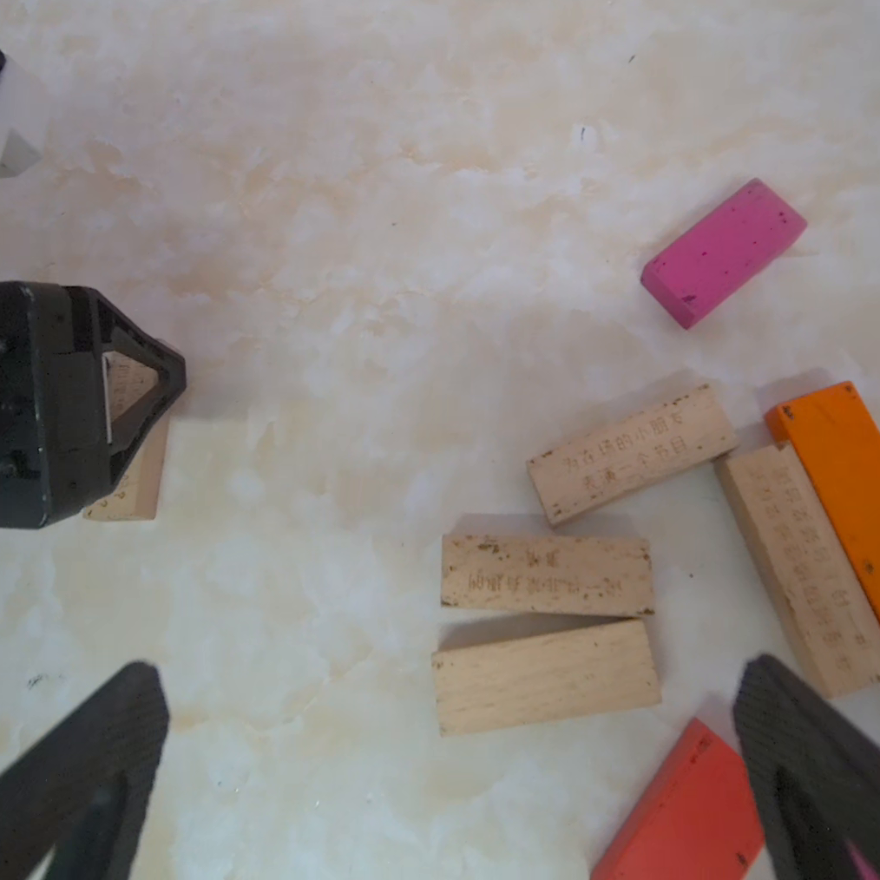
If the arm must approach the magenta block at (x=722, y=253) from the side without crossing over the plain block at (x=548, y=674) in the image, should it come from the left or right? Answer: right
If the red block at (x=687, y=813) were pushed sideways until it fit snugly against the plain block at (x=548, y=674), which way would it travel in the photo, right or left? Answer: left
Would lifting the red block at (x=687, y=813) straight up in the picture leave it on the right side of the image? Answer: yes
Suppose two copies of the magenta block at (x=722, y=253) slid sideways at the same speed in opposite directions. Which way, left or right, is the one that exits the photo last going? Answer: left
